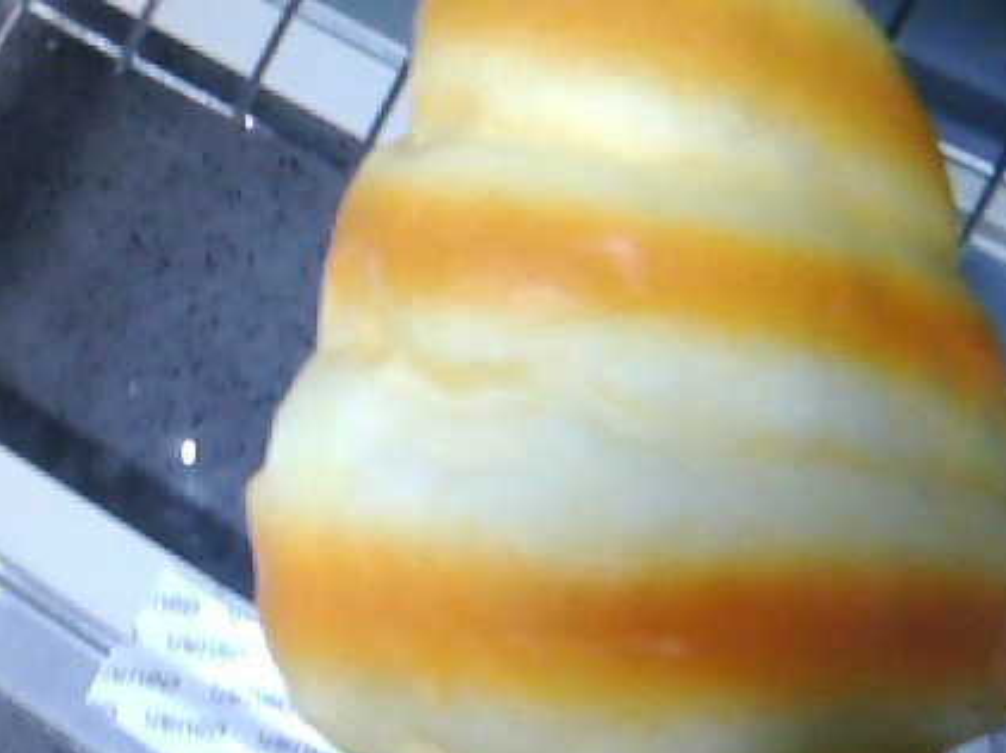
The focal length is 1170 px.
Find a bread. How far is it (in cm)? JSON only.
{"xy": [637, 494], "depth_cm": 7.8}
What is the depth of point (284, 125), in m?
0.276
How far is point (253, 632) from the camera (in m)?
0.225
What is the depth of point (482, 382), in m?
0.082
